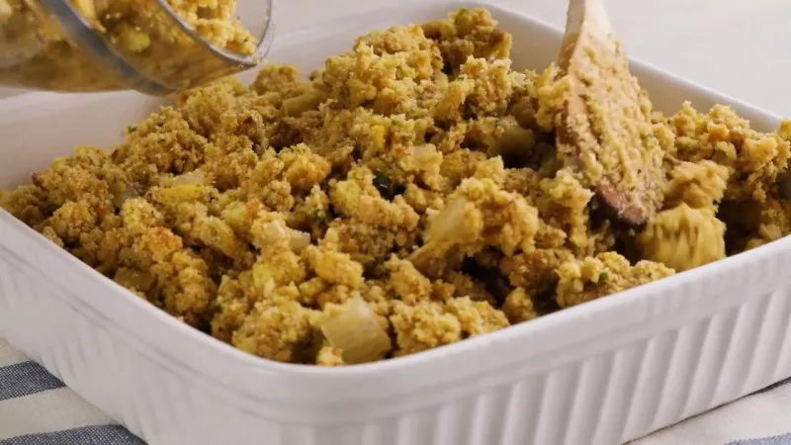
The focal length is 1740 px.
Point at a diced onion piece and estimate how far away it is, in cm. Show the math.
Position in the image: (357, 333)
Endpoints: (336, 312), (382, 358)
Apparent size = sqrt((382 - 336)^2 + (358 - 312)^2) = 65 px
Real size: about 2.0 cm
Depth = focal length * real size / apparent size = 1740 * 2.0 / 65 = 53.5 cm
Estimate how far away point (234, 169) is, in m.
0.634
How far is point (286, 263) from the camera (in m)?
0.567
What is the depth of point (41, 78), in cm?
58.2
